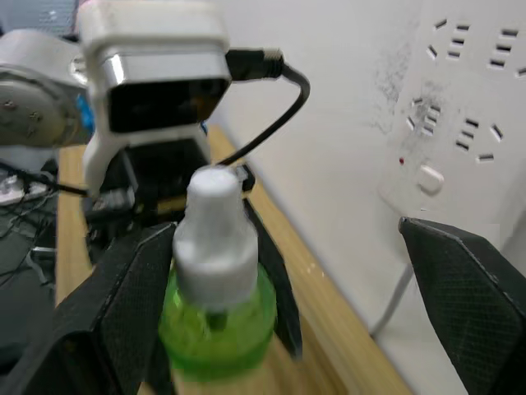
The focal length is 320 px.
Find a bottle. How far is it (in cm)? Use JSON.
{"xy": [216, 324], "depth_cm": 10.2}
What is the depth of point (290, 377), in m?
0.327
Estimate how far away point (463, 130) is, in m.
0.189
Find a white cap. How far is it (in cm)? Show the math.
Position in the image: (214, 238)
Opposite edges: (215, 166), (215, 310)
Size in the image = 310 - 166 = 144 px
Real size ≈ 4.4 cm
Depth = focal length × real size / size in the image = 320 × 4.4 / 144 = 9.8 cm
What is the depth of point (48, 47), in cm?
19.6
